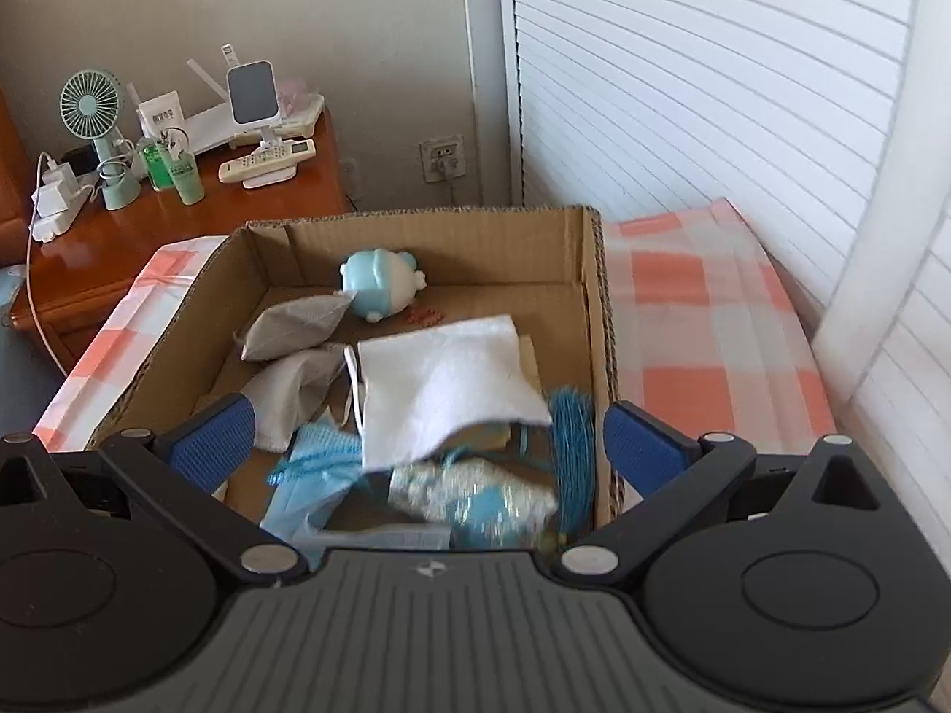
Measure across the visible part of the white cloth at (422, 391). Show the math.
True size ≈ 8.8 cm
Endpoints: (363, 408), (520, 365)
Size in the image = √((520 - 363)² + (408 - 365)²) = 163 px
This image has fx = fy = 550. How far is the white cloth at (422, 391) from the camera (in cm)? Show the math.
Distance from the camera = focal length · true size / size in the image = 550 · 8.8 / 163 = 29.7 cm
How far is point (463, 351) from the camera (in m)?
0.303
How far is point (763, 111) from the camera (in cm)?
36.1
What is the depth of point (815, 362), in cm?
31.0
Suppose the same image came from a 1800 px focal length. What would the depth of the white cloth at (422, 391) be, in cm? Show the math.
Distance from the camera = focal length · true size / size in the image = 1800 · 8.8 / 163 = 97.2 cm
